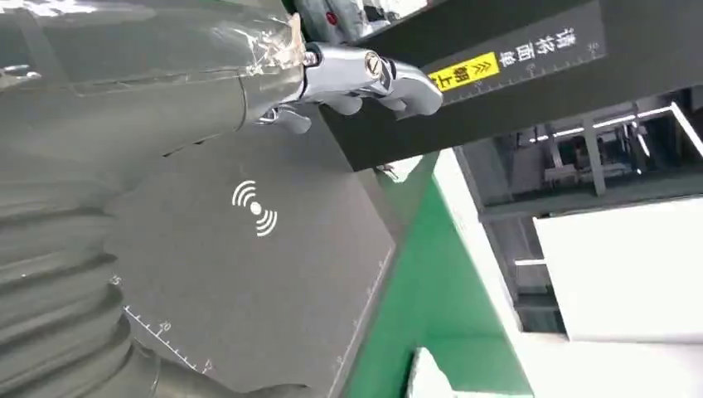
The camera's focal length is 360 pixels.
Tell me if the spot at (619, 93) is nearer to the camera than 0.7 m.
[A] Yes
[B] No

[A] Yes

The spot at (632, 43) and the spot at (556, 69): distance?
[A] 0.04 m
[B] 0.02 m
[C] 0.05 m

[C] 0.05 m

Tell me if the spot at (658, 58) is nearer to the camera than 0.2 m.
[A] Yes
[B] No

[B] No

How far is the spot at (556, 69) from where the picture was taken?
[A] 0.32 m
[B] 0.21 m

[A] 0.32 m

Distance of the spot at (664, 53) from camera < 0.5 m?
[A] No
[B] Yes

[B] Yes

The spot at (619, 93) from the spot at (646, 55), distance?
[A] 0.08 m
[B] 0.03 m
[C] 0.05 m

[B] 0.03 m

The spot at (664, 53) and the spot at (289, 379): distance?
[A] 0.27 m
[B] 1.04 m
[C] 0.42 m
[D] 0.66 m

[C] 0.42 m

